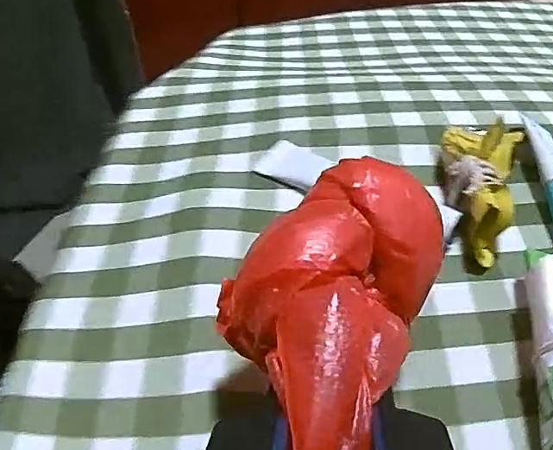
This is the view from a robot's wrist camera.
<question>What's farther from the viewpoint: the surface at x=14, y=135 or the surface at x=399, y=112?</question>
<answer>the surface at x=14, y=135</answer>
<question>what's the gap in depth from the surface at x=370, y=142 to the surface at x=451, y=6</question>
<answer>~203 millimeters</answer>
